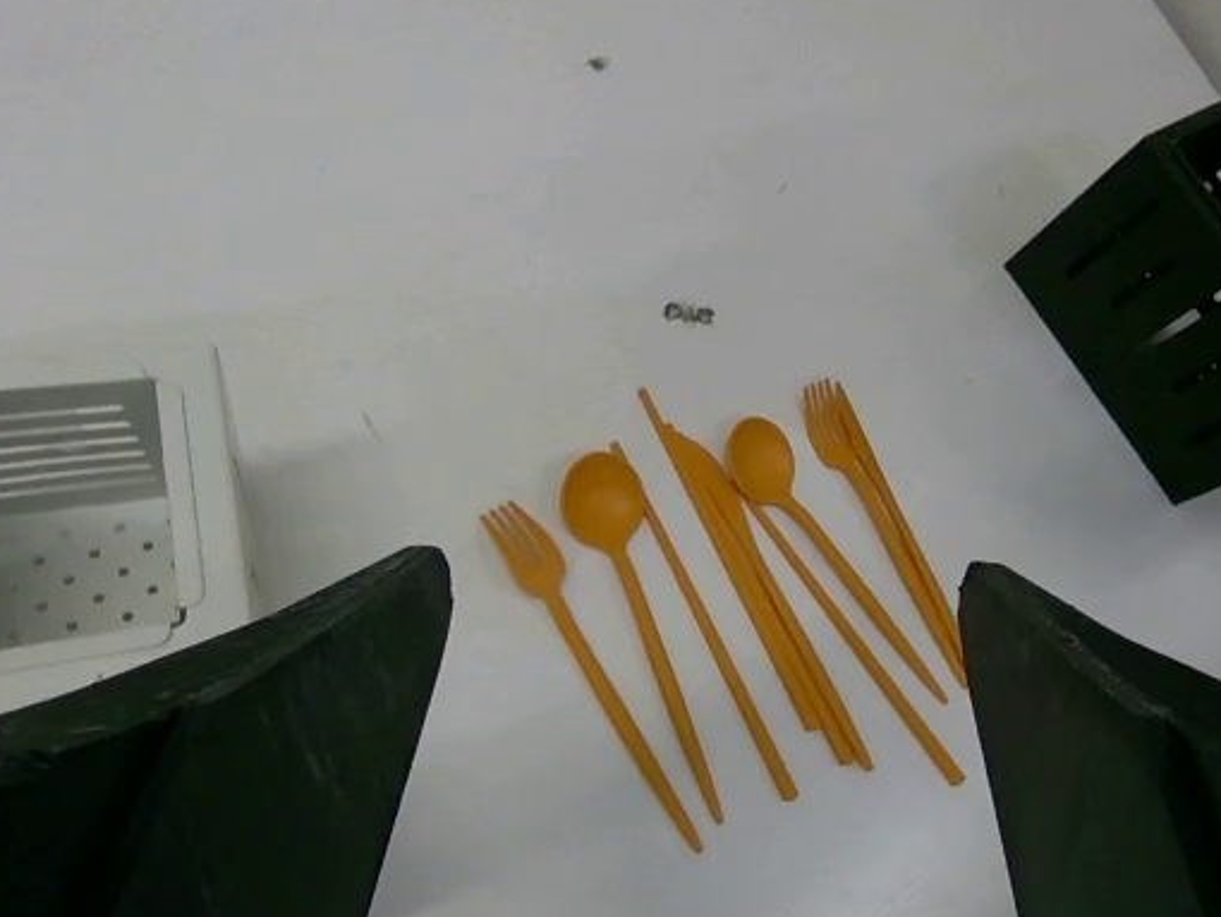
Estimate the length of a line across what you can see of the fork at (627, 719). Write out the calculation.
True size ≈ 17.7 cm
Edge pixels: (503, 506), (703, 849)
Apparent size = sqrt((703 - 503)^2 + (849 - 506)^2) = 397 px
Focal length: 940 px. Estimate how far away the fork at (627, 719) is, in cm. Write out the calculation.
Depth = focal length * true size / apparent size = 940 * 17.7 / 397 = 41.9 cm
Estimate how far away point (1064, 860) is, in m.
0.102
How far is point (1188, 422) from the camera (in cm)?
55.0
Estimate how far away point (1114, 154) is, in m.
0.694
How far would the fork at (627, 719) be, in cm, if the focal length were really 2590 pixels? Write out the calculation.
Depth = focal length * true size / apparent size = 2590 * 17.7 / 397 = 115.5 cm
